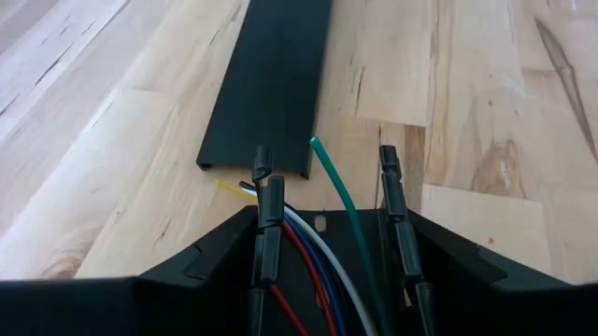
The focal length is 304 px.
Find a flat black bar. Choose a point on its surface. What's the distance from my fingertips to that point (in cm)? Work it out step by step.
Where the fingertips would meet: pixel (329, 224), depth ≈ 11.0 cm
Flat black bar: pixel (271, 84), depth ≈ 15.5 cm
Ahead = object depth − fingertip depth = 15.5 − 11.0 = 4.5 cm
Right of the fingertips ≈ -2.5 cm
Down from the fingertips ≈ -6.4 cm
Distance = √(ahead² + right² + down²) = √(4.5² + (-2.5)² + (-6.4)²) = 8.2 cm
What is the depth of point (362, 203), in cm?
12.3
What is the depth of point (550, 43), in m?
0.159
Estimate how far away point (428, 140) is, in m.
0.136
